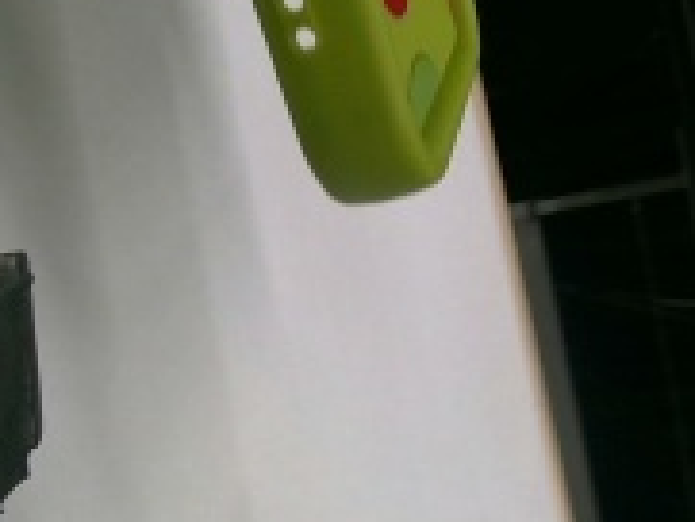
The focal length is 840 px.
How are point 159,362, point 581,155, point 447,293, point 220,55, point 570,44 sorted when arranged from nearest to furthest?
point 159,362
point 220,55
point 447,293
point 570,44
point 581,155

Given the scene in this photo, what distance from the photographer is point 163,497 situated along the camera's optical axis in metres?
0.173

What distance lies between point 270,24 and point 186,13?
0.127 meters

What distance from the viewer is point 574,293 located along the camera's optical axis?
1.645 m

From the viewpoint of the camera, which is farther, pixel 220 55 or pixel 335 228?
pixel 335 228

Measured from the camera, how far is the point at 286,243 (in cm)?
23.4

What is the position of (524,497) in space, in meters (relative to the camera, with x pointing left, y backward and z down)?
(-0.082, -0.388, 0.108)

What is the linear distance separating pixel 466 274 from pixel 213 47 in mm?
188

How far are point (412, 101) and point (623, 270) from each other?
5.207 ft

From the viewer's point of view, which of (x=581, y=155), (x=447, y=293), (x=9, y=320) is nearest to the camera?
(x=9, y=320)

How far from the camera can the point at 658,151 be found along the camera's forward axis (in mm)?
1524

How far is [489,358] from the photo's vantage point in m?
0.379

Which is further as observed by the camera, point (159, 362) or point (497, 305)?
point (497, 305)

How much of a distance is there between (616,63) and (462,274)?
1.202m

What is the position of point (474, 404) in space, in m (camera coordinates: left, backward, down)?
(-0.053, -0.351, 0.060)

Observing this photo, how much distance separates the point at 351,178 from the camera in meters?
0.100

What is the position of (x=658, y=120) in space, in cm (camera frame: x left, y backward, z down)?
(-57.5, -151.4, -25.9)

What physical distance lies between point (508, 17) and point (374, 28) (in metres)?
1.502

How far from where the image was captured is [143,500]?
16.9 cm

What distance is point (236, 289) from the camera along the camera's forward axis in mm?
208

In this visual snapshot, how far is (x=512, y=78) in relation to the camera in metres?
1.496
